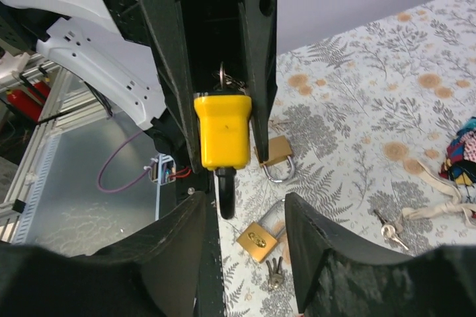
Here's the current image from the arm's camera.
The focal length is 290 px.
Which is closer: the black stub located at (226,173), the small key located at (387,229)?
(A) the black stub (B) the small key
A
Which is closer: the yellow block-shaped plastic padlock located at (222,110), the brass padlock located at (280,152)?
(A) the yellow block-shaped plastic padlock (B) the brass padlock
A
Between the yellow block-shaped plastic padlock located at (222,110) and the small key located at (387,229), what's the distance?
(A) 0.387 meters (B) 0.268 meters
A
